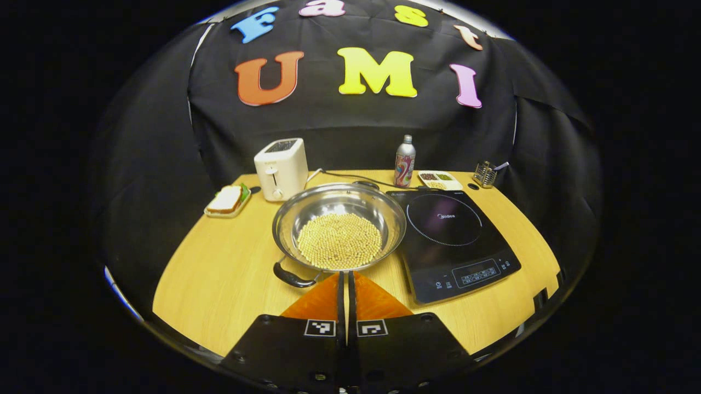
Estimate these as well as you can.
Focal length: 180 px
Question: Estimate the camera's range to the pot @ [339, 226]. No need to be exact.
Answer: About 16 inches

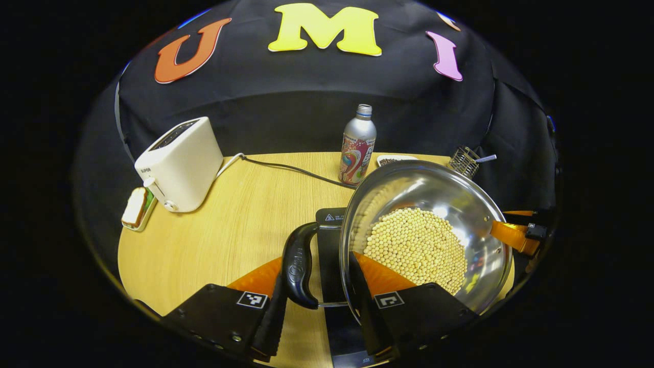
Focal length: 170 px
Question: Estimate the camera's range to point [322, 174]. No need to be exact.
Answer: About 15 inches

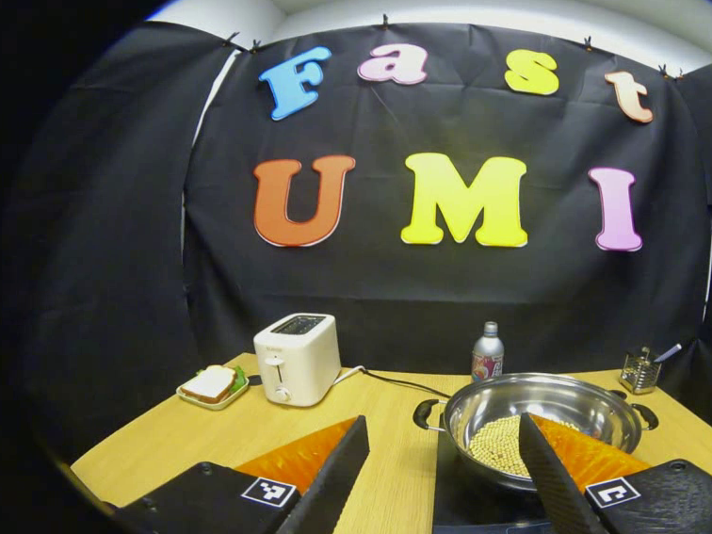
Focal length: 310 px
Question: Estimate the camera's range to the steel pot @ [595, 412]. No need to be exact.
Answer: About 11 inches

